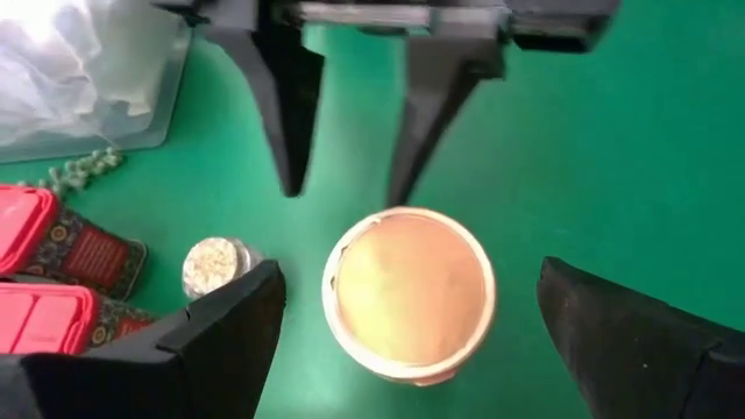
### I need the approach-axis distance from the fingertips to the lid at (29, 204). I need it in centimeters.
~9.0cm

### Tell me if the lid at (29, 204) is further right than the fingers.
no

